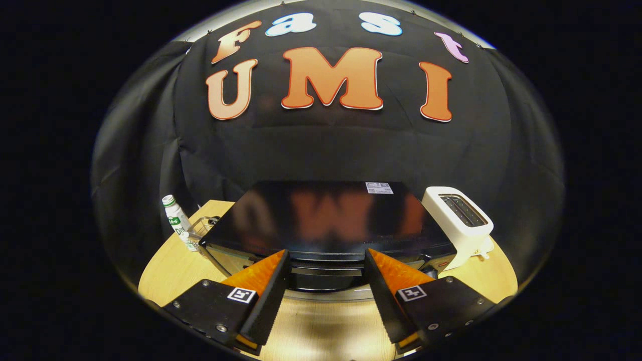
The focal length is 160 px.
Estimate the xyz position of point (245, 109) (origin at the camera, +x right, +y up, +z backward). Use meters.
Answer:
(-0.304, 0.333, -0.497)

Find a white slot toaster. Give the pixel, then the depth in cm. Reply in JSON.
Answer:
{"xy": [459, 217], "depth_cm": 24.9}

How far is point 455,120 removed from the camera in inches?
16.81

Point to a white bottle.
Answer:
(173, 214)

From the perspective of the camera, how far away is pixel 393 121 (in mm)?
472

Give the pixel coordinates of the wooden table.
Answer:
[321,331]

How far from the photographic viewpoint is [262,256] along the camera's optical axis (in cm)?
13.7

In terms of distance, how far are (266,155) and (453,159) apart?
732 millimetres

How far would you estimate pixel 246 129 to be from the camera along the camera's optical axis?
535 mm

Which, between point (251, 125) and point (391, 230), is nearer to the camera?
point (391, 230)

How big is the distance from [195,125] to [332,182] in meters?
0.750

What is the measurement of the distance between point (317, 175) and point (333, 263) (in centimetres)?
48.0

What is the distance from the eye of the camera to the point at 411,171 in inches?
21.64

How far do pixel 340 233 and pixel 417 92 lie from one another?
0.573 meters

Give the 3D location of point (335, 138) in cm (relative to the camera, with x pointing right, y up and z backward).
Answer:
(3.2, 18.5, -52.5)

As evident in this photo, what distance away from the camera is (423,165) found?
1.745 feet

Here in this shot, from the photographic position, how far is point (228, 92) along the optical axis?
0.462m

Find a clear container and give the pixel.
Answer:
(200, 228)

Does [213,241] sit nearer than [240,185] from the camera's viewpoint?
Yes

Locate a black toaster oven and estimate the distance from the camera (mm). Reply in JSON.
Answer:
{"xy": [326, 215], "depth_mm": 195}

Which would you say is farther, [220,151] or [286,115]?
[220,151]

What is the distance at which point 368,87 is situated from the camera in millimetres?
423
